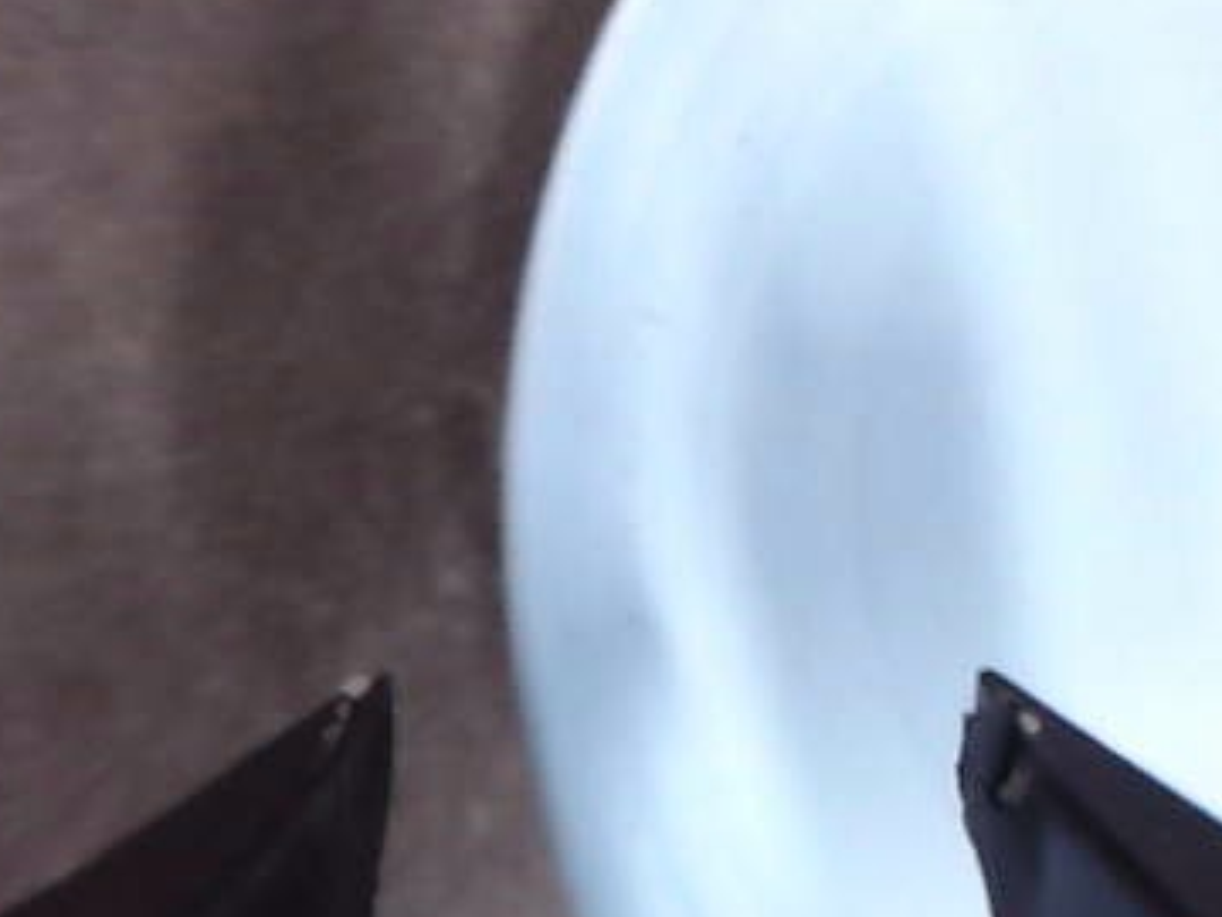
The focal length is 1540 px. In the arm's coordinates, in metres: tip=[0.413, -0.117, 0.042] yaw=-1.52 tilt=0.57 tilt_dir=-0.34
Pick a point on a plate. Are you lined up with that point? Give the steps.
Plate: pixel (1142, 236)
Spot straight below the gripper: (638, 723)
Offset right in the picture ~ 0.060 m
Offset up in the picture ~ 0.054 m
Picture right, in the arm's axes = (cos(yaw), sin(yaw)) = (cos(-1.52), sin(-1.52)) = (0.051, -0.999)
Picture up, in the arm's axes = (-sin(yaw), cos(yaw)) = (0.999, 0.051)
Move = offset right * picture right + offset up * picture up = 0.060 * (0.051, -0.999) + 0.054 * (0.999, 0.051) = (0.057, -0.057) m
Goal = tip + move = (0.413, -0.117) + (0.057, -0.057) = (0.470, -0.174) m
Distance to move = sqrt(0.057**2 + (-0.057)**2) = 0.081 m
Lined up (within 0.02 m)? 0.081 >= 0.02, so no
